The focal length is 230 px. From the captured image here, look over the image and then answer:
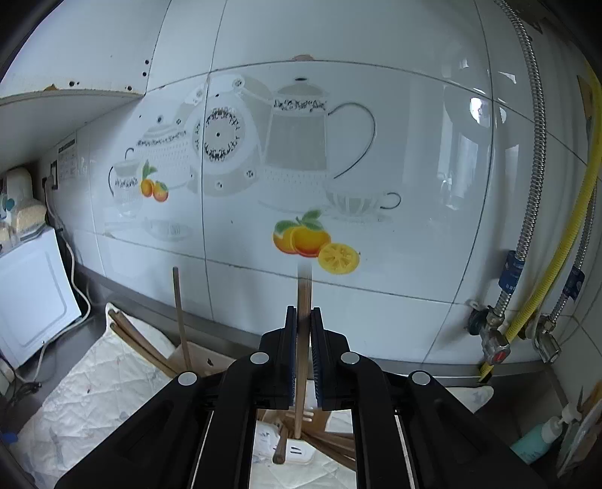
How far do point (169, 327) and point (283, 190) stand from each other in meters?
0.307

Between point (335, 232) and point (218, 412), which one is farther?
point (335, 232)

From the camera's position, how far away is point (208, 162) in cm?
24.7

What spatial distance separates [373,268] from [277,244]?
113 millimetres

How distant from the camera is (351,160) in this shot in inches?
8.38

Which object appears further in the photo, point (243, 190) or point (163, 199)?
point (163, 199)

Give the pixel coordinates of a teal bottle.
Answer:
[534,440]

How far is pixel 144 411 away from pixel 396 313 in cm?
27.6

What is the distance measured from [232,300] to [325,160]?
223mm

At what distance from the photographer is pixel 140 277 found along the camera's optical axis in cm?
35.8

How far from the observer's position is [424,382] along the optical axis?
6.1 cm

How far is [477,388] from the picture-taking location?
23.7 centimetres

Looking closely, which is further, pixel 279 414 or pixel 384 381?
pixel 279 414

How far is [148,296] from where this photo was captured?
1.224 feet

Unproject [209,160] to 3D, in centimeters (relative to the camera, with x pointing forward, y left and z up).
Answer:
(24.5, 10.8, 11.5)

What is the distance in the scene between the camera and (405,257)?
23.6 cm

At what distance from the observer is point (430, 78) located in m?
0.156

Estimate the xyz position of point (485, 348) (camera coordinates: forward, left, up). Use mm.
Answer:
(193, -219, -110)

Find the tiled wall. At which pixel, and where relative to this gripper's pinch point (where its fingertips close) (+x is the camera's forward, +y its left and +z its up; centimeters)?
(301, 169), offset (9.9, 0.0, 12.5)
